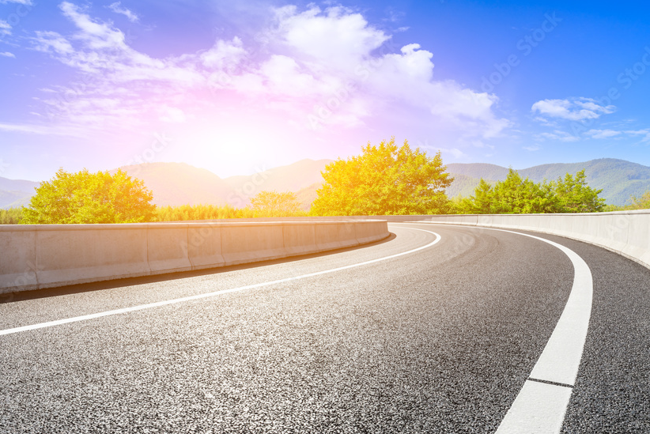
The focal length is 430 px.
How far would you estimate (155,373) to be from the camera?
10.1 feet

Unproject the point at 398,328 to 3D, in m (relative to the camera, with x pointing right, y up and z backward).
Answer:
(0.73, -1.12, -4.43)

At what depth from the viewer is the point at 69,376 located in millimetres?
2992

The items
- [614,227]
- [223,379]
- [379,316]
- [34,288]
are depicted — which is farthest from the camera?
[614,227]

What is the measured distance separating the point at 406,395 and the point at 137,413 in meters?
1.63

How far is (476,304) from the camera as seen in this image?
219 inches

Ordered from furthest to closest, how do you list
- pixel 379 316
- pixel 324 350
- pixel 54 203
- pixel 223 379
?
1. pixel 54 203
2. pixel 379 316
3. pixel 324 350
4. pixel 223 379

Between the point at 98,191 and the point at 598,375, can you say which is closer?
the point at 598,375

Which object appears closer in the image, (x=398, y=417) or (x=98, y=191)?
(x=398, y=417)

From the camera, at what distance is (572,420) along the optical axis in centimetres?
248

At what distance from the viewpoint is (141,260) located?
8.27 metres

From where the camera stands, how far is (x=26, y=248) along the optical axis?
22.0ft

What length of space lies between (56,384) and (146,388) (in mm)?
643

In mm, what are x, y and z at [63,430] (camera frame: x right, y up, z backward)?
(-1382, -1129, -2232)

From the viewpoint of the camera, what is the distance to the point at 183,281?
24.9 ft

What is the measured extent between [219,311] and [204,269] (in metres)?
4.20

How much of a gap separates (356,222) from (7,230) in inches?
498

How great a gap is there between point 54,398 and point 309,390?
1.60m

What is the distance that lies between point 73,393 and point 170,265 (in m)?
6.11

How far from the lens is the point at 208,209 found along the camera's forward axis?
63055 millimetres

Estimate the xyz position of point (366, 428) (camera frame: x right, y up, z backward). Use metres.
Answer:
(0.22, -1.12, -2.33)

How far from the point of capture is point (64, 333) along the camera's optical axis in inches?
163

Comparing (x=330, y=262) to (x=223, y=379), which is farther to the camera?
(x=330, y=262)
